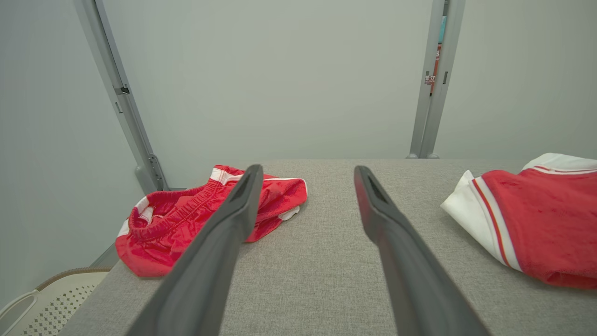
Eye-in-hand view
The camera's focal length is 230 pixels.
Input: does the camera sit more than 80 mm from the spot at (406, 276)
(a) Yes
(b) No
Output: b
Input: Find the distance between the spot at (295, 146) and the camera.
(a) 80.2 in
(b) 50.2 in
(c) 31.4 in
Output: c
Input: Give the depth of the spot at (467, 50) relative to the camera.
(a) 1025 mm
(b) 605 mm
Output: b
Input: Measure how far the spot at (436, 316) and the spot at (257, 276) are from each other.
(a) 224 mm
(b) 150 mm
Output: a
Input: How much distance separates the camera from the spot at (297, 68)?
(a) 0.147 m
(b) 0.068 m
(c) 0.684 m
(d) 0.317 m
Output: c
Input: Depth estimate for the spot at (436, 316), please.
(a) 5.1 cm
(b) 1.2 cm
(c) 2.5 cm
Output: a
